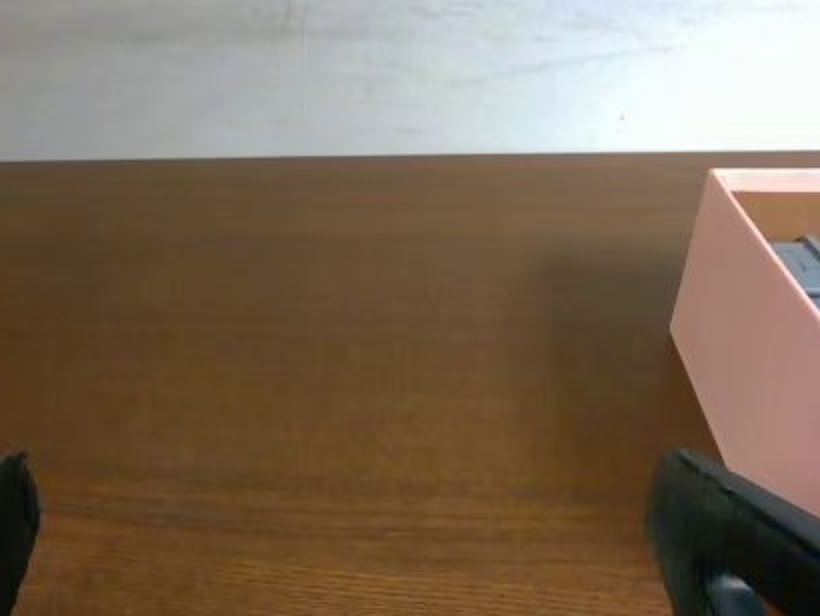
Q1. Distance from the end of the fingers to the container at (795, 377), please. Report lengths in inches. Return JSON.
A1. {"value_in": 8.3}

